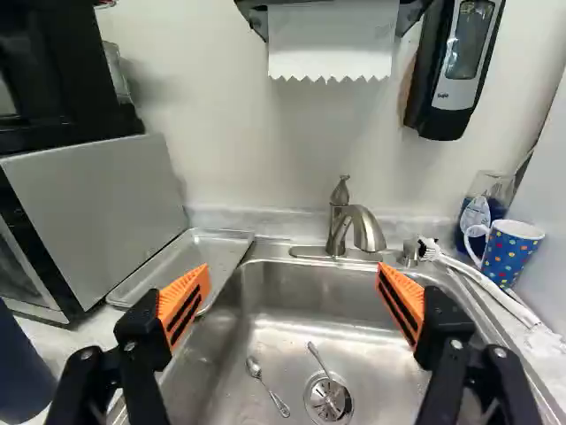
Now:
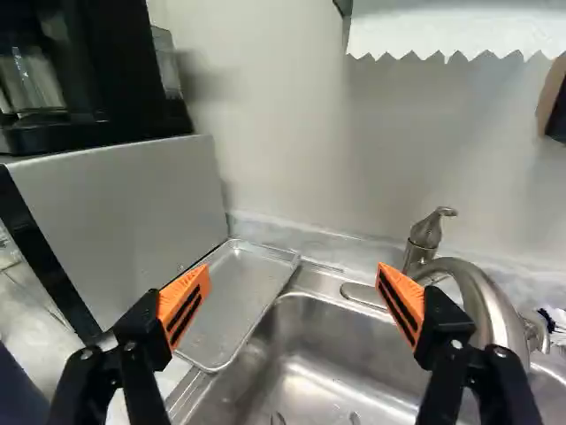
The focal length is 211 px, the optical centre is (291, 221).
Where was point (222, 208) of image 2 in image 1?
[178, 202]
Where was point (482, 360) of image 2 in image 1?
on the gripper
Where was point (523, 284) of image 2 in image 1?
[407, 226]
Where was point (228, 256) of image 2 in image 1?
[190, 242]
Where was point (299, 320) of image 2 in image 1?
[260, 282]
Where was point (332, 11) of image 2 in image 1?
[257, 37]
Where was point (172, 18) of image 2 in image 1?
[111, 29]
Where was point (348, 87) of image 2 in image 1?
[275, 94]
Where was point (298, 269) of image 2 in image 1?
[253, 243]
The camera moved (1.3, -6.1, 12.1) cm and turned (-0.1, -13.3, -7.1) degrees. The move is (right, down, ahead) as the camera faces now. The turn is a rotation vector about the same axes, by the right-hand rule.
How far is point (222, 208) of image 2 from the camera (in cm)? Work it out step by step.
Match in image 1: (178, 202)
Lens distortion: small
With the camera's turn undone = (178, 202) rotated by (0.1, 13.3, 7.1) degrees = (238, 194)
Disparity in x = 238 - 222 = 16 px
Pixels from centre = 238 - 291 = -53 px
Depth = (focal length · move right - pixels from centre · move ahead) / disparity = (211 · 1.3 - (-53) · 12.1) / 16 = (274.3 - (-641.3)) / 16 = 915.6 / 16 = 57.2 cm
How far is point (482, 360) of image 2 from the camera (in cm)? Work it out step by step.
Match in image 1: it moves with the camera, so can't triangulate
Depth ≈ 10.0 cm
